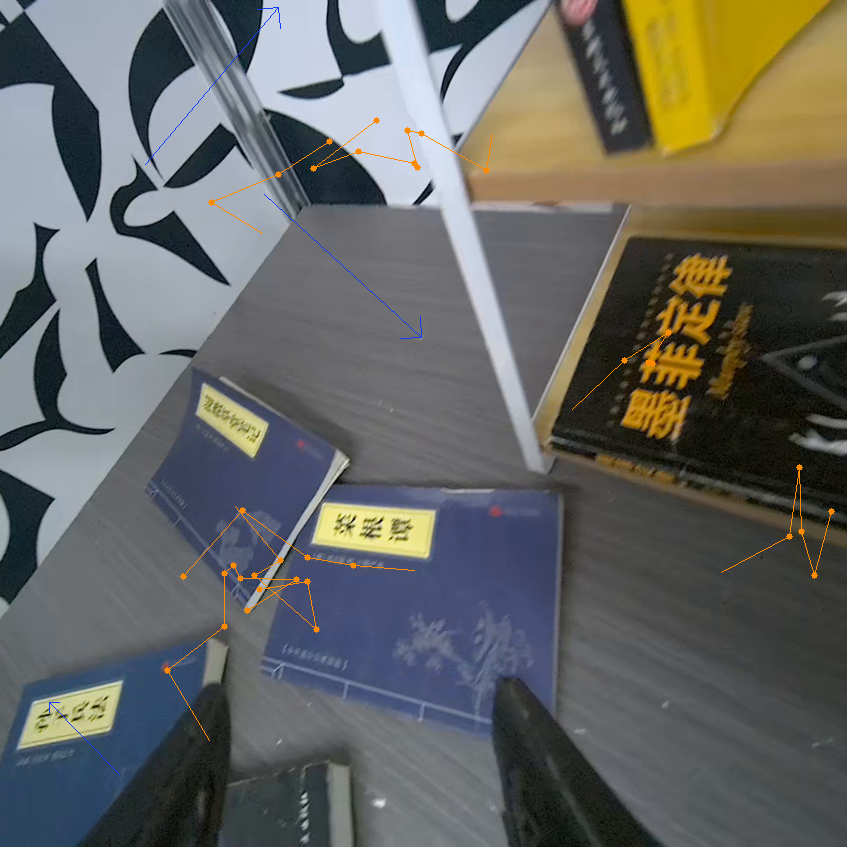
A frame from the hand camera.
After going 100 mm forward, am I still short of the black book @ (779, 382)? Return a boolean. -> true
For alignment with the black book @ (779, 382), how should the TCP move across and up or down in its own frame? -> 209 mm right, 1 mm up
